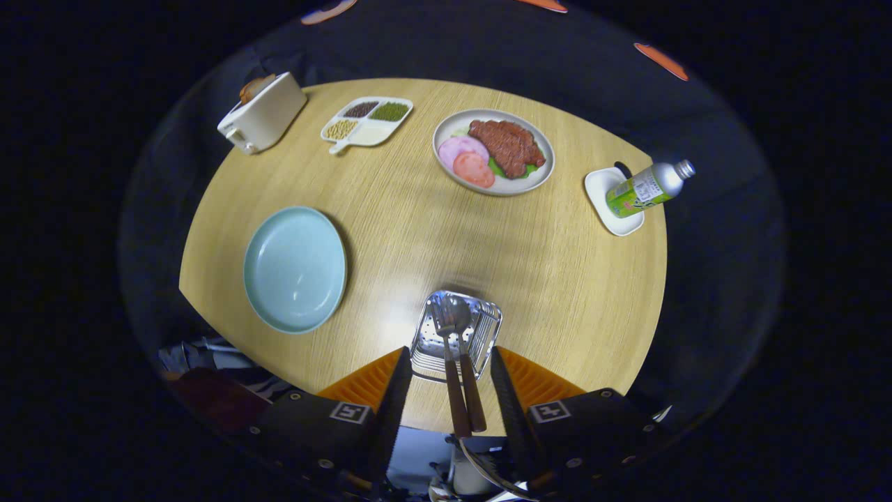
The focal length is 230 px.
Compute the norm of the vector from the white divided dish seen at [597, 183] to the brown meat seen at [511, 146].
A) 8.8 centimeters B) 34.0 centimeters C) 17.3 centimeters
C
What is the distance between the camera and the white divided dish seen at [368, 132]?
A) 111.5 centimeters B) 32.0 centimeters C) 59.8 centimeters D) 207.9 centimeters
B
